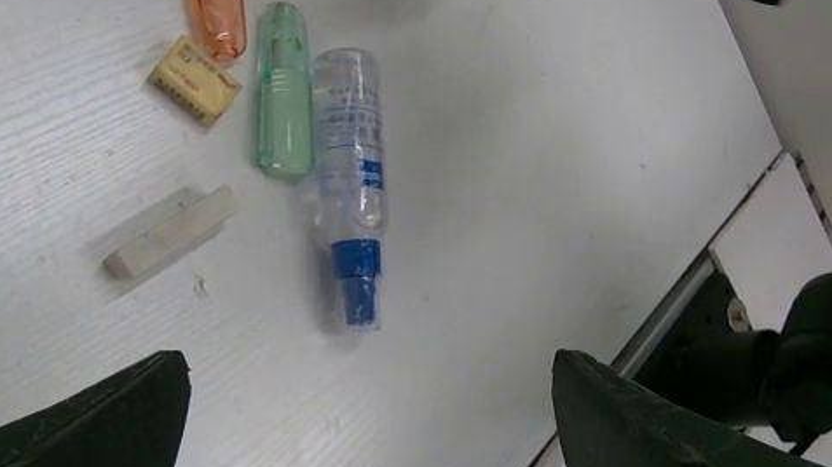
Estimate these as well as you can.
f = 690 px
wondering how long the bottle near (346, 72) is
Answer: around 5.2in
How wide is the bottle near (346, 72) where the fingers would close on it?
Answer: around 1.1in
What's the depth to the bottle near (346, 72)?
Answer: around 12.5in
Estimate depth: the white eraser.
Answer: around 10.7in
